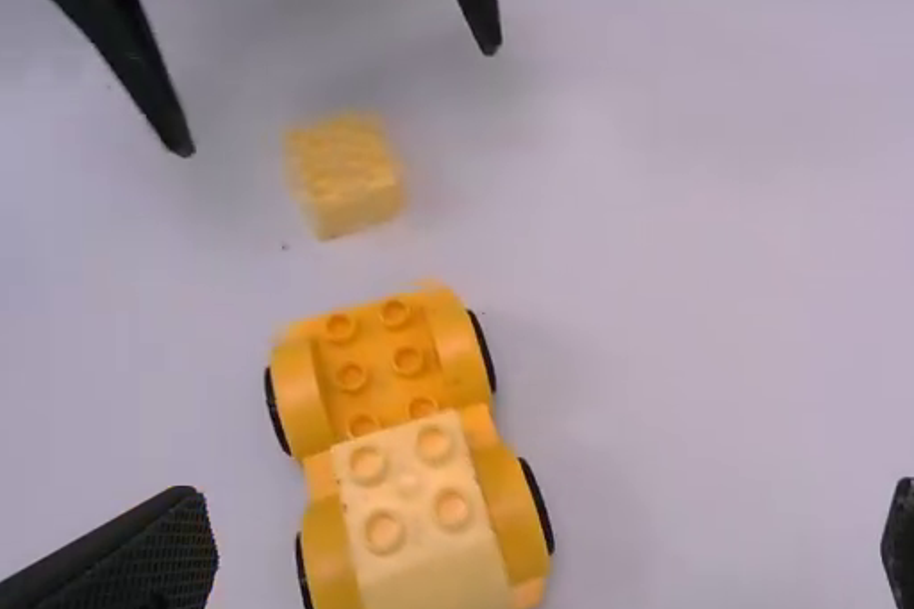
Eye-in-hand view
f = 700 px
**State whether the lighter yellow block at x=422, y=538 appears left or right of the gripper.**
left

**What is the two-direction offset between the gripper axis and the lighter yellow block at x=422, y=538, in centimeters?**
2.8 left and 5.2 down

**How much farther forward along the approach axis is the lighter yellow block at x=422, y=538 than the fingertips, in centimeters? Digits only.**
4.5

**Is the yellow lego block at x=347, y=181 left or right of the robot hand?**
left

